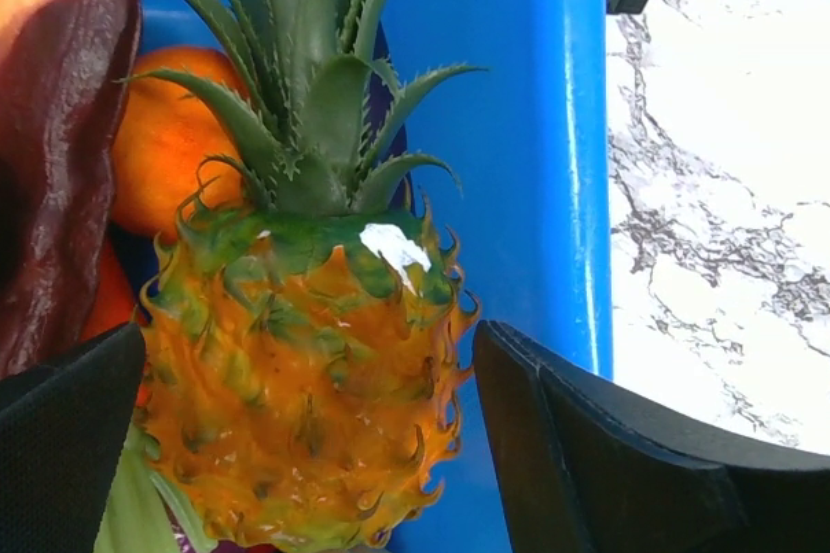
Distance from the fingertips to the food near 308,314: 1.0 centimeters.
